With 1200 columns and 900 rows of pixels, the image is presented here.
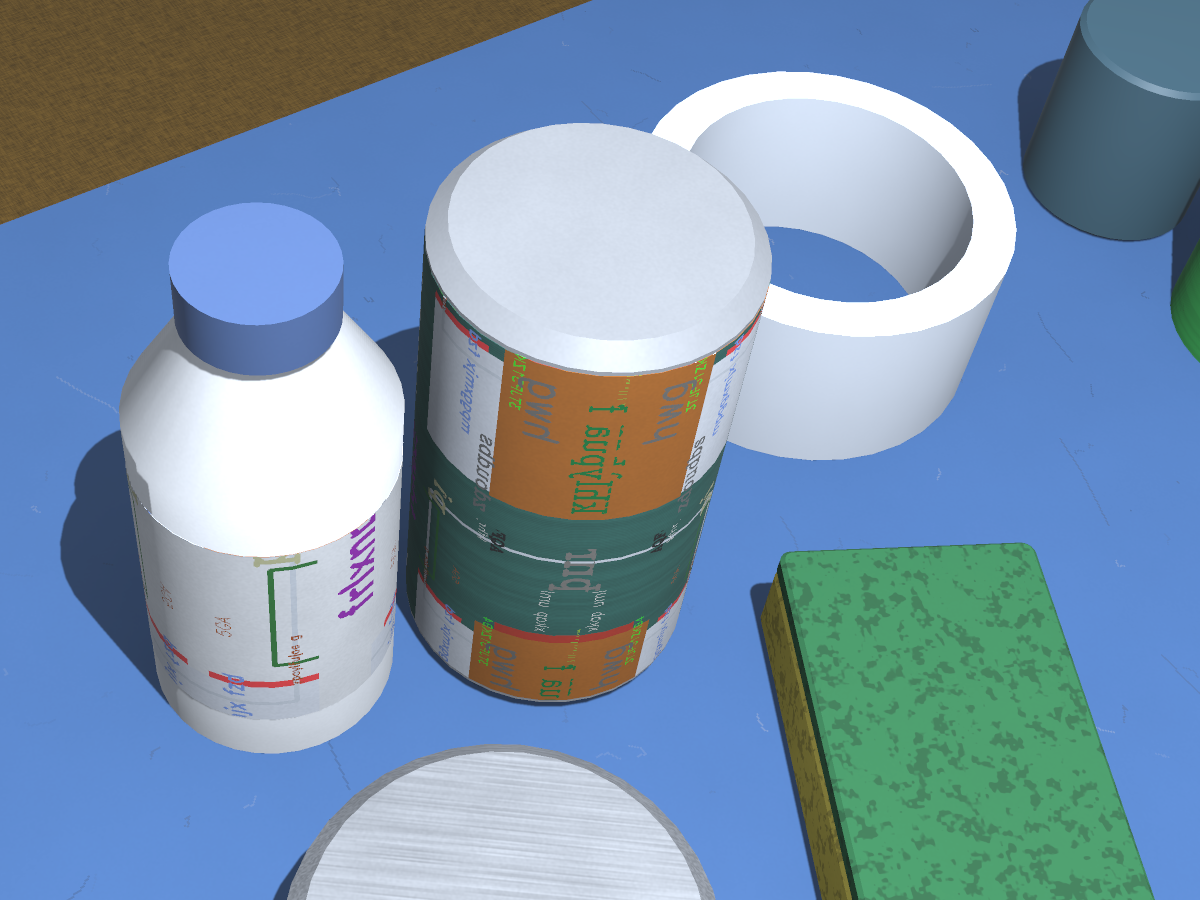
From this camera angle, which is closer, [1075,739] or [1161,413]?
[1075,739]

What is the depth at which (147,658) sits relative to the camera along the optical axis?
399mm

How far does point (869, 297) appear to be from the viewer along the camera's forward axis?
0.499m

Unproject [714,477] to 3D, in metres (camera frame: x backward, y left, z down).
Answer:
(-0.366, -0.024, 0.006)

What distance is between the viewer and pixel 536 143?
341 mm

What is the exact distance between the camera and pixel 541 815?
0.347m

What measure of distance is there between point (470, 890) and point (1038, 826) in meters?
0.121

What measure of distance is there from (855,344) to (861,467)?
4.7 centimetres

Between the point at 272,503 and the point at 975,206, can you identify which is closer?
the point at 272,503

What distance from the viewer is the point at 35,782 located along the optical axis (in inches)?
14.82

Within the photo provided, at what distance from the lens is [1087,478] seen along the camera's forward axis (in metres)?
0.466

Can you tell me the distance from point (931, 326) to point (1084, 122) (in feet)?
0.380

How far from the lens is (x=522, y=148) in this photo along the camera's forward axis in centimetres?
33.9

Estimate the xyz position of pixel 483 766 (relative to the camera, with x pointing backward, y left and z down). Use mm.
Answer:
(-352, 23, 64)

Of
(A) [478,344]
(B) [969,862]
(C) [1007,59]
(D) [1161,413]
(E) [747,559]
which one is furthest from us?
(C) [1007,59]

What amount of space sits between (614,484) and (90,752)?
136 mm

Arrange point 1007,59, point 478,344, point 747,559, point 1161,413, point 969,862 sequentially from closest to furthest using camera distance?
1. point 478,344
2. point 969,862
3. point 747,559
4. point 1161,413
5. point 1007,59

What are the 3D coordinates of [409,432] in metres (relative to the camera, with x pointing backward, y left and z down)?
(-0.449, 0.049, -0.004)

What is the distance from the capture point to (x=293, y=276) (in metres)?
0.305

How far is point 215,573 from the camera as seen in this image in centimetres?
33.4

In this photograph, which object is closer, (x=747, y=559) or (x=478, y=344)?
(x=478, y=344)

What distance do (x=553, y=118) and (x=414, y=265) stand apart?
0.077m

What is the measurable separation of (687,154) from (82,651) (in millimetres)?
178
